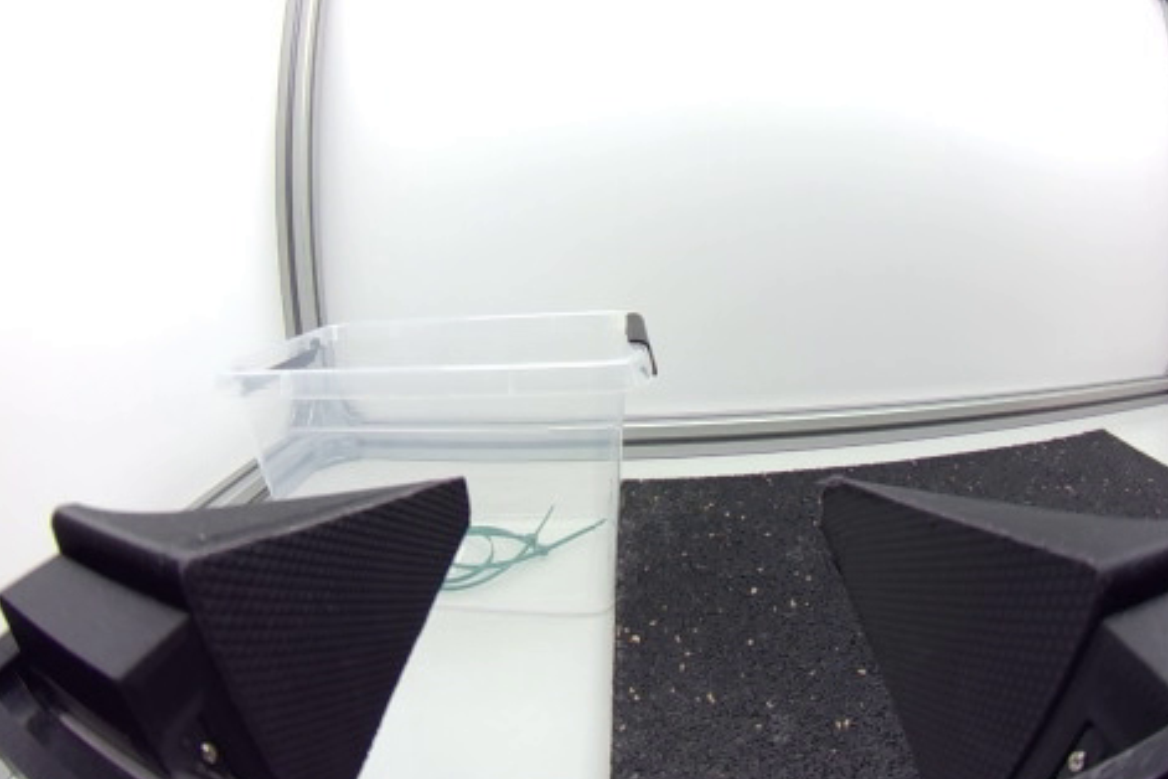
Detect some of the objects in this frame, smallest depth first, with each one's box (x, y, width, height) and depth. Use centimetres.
- clear plastic bin: [226, 313, 429, 300]; 30.1 cm
- green cable tie: [441, 506, 164, 84]; 36.9 cm

